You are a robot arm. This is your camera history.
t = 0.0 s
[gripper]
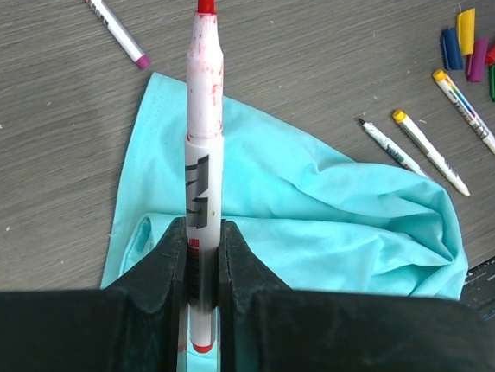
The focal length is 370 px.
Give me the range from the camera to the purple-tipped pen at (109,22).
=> 0.255m
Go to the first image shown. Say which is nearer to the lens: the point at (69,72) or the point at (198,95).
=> the point at (198,95)
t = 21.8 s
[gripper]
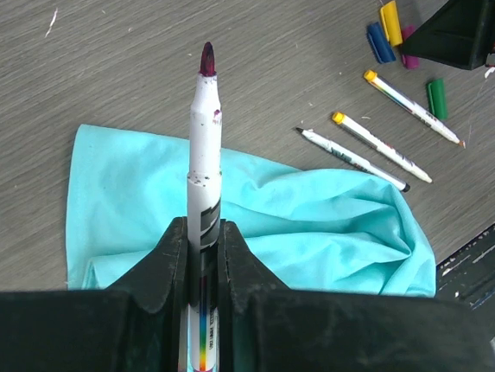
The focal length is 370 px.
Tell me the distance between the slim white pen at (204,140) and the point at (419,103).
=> 0.369m
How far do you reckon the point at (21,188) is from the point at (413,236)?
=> 0.324m
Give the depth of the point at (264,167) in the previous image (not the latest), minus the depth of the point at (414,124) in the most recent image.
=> -0.099m
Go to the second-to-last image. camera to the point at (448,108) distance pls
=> 0.395m
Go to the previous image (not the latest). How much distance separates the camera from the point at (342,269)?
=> 0.320m
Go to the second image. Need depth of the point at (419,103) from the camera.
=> 0.403m
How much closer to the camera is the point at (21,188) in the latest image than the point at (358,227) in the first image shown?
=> 0.053m
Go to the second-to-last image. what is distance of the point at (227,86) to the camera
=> 0.302m
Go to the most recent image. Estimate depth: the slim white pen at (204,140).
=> 0.093m
